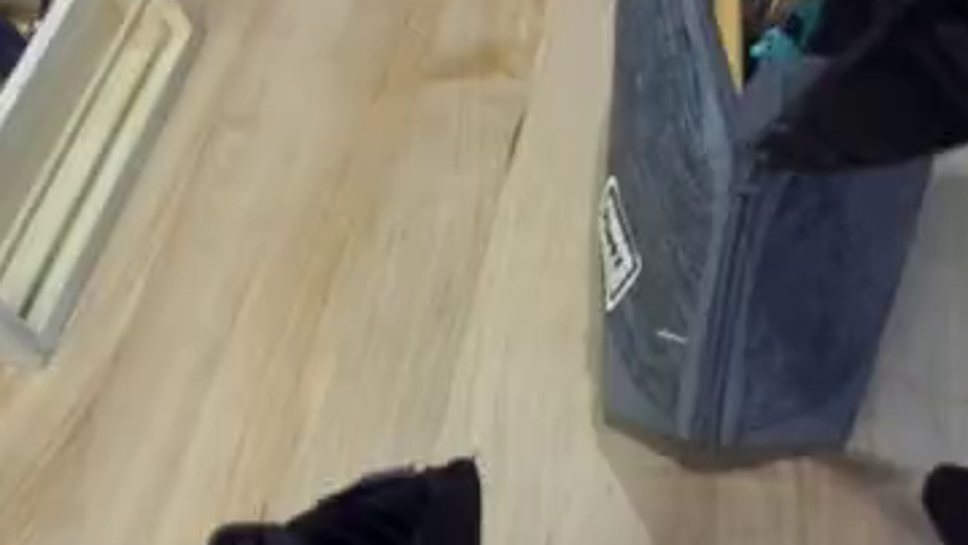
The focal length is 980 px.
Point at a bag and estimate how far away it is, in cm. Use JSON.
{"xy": [750, 249], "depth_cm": 24.1}
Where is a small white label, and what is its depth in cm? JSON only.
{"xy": [618, 252], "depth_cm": 29.8}
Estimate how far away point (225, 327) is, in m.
0.373
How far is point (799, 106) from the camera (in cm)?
19.6
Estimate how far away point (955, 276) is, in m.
0.320
